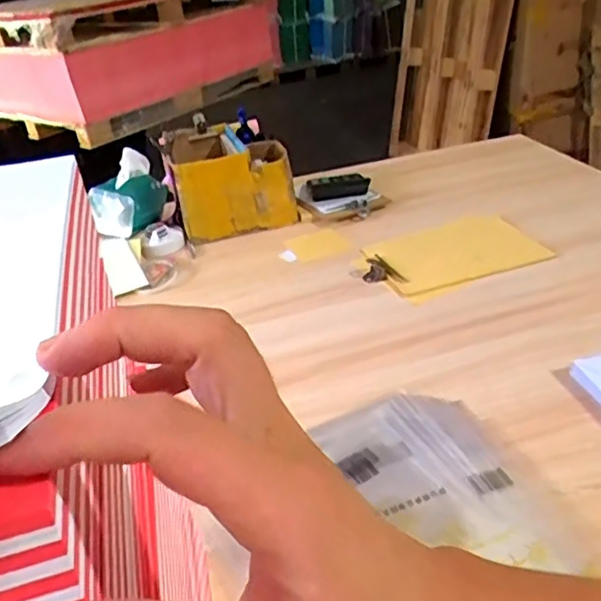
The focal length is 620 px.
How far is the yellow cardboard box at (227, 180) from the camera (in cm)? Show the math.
Edges: (177, 190), (290, 167)
True span ~ 22.5 cm
Span in pixels = sqrt((290 - 177)**2 + (190 - 167)**2) = 115 px
Depth = focal length * true span / span in pixels = 620 * 22.5 / 115 = 121.3 cm
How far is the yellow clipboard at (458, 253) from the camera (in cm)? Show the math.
Edges: (363, 249), (554, 254)
True span ~ 30.9 cm
Span in pixels = sqrt((554 - 363)**2 + (254 - 249)**2) = 191 px
Depth = focal length * true span / span in pixels = 620 * 30.9 / 191 = 100.3 cm
